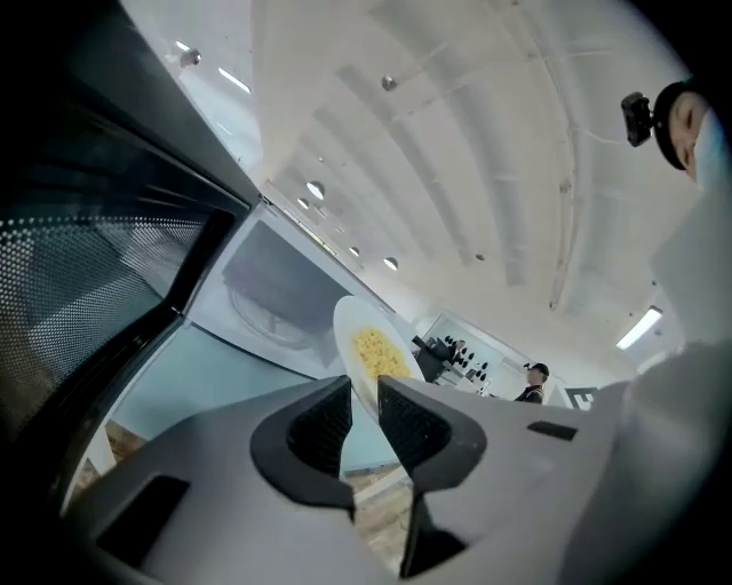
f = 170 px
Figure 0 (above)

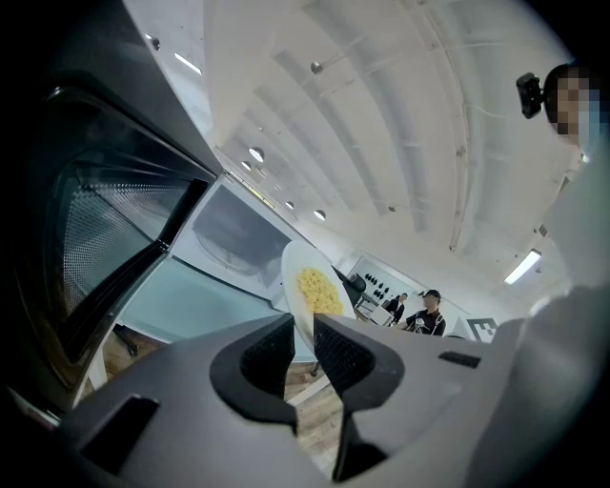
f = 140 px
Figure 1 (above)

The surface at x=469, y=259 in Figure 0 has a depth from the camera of four hundred thirty-seven centimetres.
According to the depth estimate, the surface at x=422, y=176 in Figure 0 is three hundred fifteen centimetres from the camera.
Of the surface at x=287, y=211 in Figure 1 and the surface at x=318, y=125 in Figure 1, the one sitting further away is the surface at x=287, y=211 in Figure 1.
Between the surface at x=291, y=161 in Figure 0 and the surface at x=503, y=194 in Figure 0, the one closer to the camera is the surface at x=503, y=194 in Figure 0.
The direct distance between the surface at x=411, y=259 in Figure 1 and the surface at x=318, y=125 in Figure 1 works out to four hundred sixty-nine centimetres.
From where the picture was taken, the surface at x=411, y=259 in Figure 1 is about three hundred eighty-eight centimetres away.
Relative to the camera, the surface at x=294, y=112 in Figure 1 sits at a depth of three hundred one centimetres.
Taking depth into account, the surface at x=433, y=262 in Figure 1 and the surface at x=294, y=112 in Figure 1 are five hundred seventy-three centimetres apart.
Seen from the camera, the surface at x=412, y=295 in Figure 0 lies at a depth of five hundred eighty-two centimetres.
